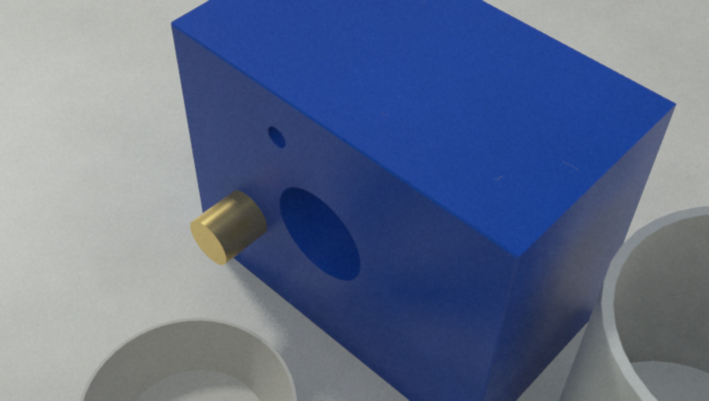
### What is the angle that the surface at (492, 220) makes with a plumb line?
90°

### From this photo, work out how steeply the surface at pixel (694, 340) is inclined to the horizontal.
90°

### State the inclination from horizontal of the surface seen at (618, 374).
89°

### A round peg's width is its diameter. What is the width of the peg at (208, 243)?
1.8 cm

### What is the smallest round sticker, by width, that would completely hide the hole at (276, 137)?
0.7 cm

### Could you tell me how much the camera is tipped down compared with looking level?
49°

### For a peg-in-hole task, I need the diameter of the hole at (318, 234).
3.5 cm

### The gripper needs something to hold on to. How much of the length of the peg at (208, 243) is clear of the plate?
1.8 cm

